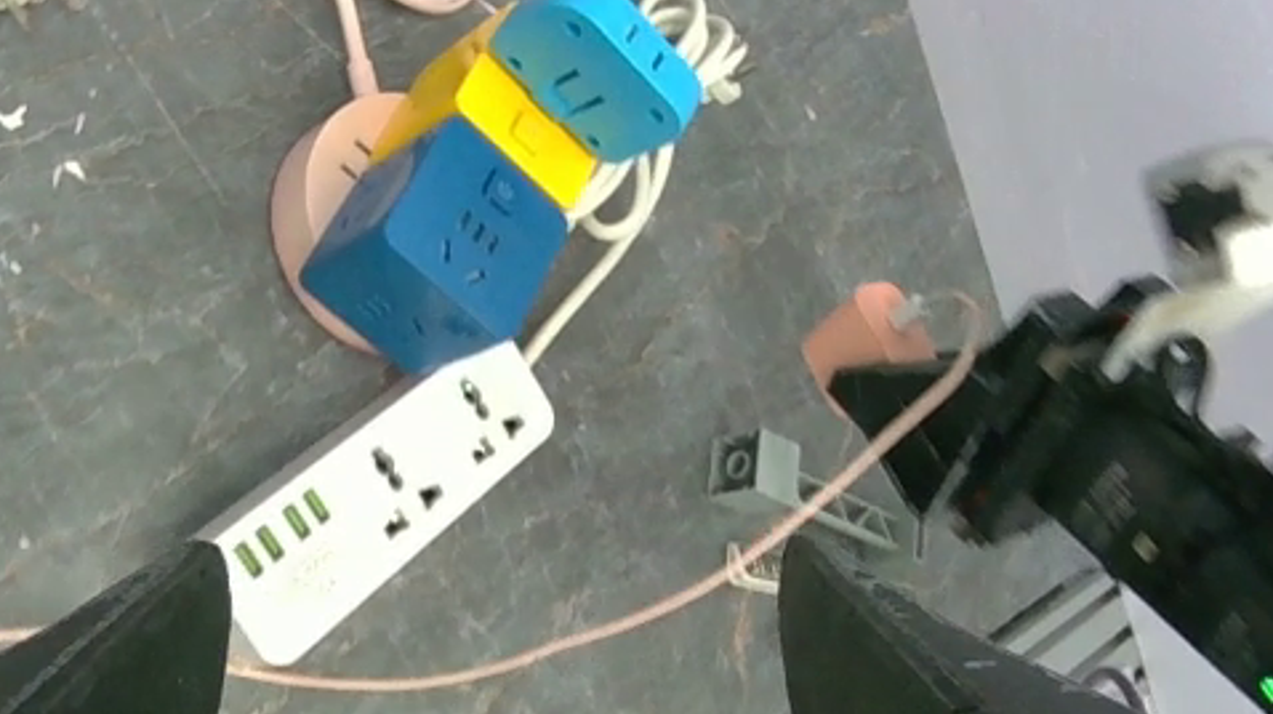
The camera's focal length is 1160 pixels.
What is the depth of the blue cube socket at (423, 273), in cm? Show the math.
Physical size: about 7.9 cm
Edge pixels: (365, 336), (519, 171)
Size in pixels = sqrt((519 - 365)^2 + (336 - 171)^2) = 226 px
Distance = focal length * physical size / size in pixels = 1160 * 7.9 / 226 = 40.5 cm
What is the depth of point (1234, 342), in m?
0.701
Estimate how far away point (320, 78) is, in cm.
46.4
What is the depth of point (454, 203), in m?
0.381
